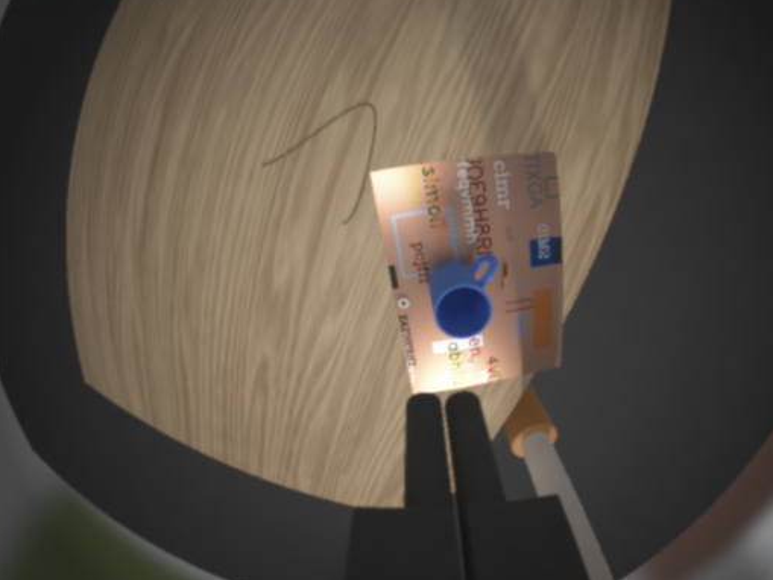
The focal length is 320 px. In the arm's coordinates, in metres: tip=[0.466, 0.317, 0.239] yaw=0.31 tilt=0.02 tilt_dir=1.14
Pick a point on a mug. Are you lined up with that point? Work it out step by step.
Mug: at (462, 302)
Where the gripper would land: (417, 240)
Offset right in the image ≈ 0.061 m
Offset up in the image ≈ -0.087 m
Image right, in the arm's axes = (cos(yaw), sin(yaw)) = (cos(0.31), sin(0.31)) = (0.952, 0.305)
Image up, in the arm's axes = (-sin(yaw), cos(yaw)) = (-0.305, 0.952)
Move = offset right × image right + offset up × image up = 0.061 × (0.952, 0.305) + (-0.087) × (-0.305, 0.952) = (0.085, -0.064) m
Goal = tip + move = (0.466, 0.317) + (0.085, -0.064) = (0.551, 0.253) m
Distance to move = √(0.085² + (-0.064)²) = 0.106 m
Lined up (within 0.02 m)? 0.106 ≥ 0.02, so no
